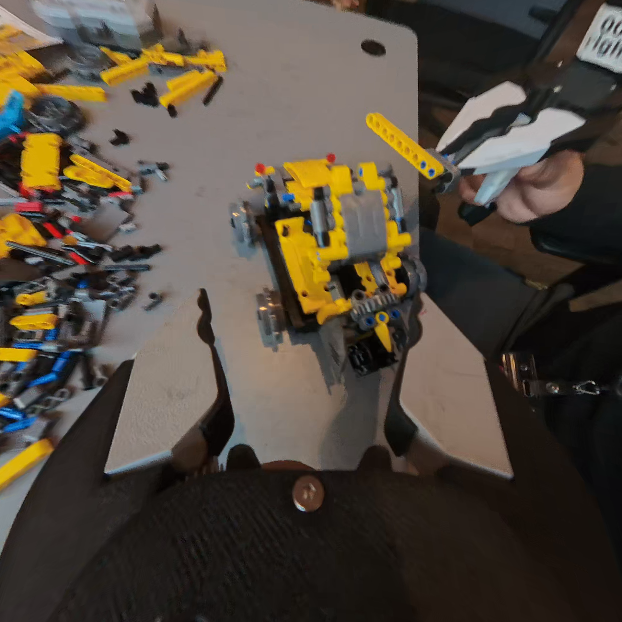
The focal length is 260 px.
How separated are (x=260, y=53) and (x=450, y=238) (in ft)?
3.478

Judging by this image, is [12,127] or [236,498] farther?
[12,127]

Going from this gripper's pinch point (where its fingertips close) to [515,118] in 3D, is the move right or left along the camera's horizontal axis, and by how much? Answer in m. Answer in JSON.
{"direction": "right", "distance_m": 0.159}

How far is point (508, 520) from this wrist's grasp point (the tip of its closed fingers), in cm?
12.2

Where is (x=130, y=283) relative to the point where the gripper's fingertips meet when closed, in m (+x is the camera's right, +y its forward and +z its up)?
(-0.138, 0.047, 0.006)

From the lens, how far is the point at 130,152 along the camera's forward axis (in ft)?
0.793

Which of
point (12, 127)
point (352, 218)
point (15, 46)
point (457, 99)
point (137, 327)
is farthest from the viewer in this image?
point (457, 99)

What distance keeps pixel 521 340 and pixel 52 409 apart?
446 millimetres

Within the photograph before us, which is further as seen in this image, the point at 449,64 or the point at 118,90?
the point at 449,64

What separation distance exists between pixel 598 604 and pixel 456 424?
3.2cm

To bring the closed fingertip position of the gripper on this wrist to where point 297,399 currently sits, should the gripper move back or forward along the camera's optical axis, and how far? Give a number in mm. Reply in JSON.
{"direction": "forward", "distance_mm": 36}

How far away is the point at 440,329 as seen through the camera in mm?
98

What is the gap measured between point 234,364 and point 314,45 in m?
0.414

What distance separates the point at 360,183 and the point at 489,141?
0.318ft

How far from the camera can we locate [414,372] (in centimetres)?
8.1

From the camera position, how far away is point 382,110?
0.313 m

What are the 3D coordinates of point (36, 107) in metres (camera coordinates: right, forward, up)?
(-0.241, 0.229, 0.179)

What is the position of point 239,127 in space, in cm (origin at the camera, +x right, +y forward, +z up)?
(-7.5, 27.2, 19.1)

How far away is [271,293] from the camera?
18.7 centimetres

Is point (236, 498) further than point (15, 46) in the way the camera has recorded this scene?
No

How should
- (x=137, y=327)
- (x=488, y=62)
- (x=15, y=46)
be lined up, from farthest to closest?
(x=488, y=62), (x=15, y=46), (x=137, y=327)

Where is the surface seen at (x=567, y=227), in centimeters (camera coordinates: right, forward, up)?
(28.1, 28.6, 9.1)

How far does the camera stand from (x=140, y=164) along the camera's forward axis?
235mm

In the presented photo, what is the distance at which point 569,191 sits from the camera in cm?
23.4

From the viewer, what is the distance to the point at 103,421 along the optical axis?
0.218 feet

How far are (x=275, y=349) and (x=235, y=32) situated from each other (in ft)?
1.319

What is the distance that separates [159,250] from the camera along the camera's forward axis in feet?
0.694
